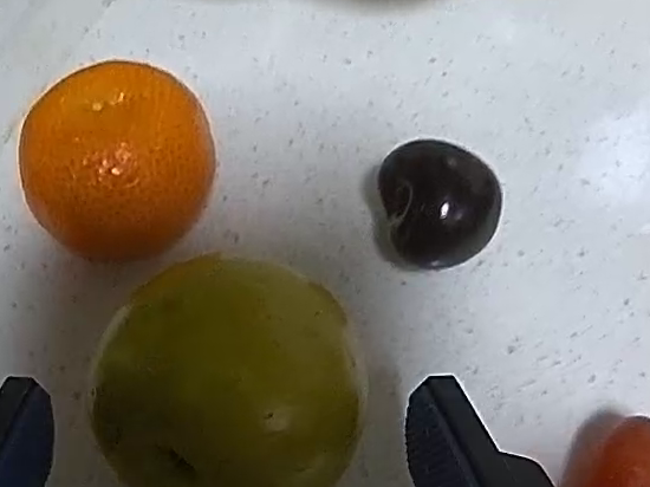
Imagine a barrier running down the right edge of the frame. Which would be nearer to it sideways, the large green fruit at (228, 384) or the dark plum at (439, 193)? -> the dark plum
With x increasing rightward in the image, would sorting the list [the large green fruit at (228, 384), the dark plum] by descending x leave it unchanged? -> no
